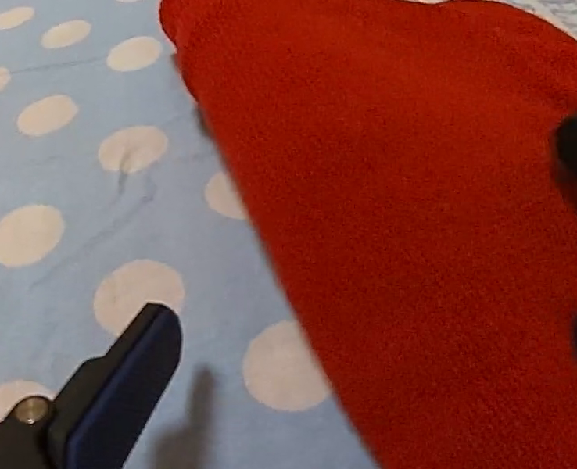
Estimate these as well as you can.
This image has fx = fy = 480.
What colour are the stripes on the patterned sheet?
It has pale dots, not stripes.

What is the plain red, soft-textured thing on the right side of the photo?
It is a piece of red fabric, possibly a towel or a garment.

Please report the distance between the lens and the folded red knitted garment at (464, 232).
11.7cm

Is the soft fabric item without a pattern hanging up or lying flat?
It is lying flat on the surface beneath it.

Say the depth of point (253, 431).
12.5cm

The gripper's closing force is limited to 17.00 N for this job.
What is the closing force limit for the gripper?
The gripper's closing force limit is 17.00 N.

